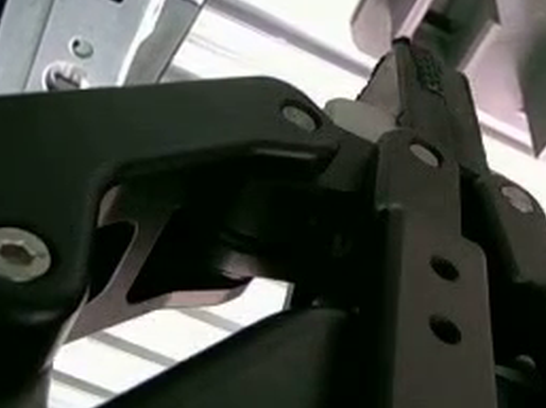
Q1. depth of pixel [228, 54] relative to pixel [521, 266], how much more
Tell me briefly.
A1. Estimated 243 mm.

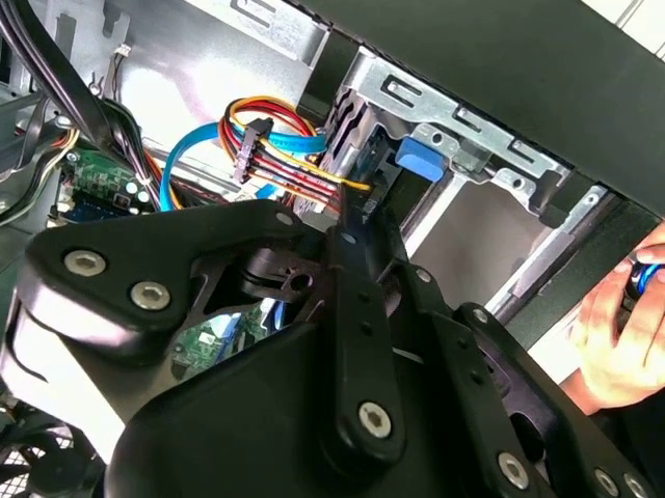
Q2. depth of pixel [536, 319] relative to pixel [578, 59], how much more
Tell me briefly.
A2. Estimated 49 mm.

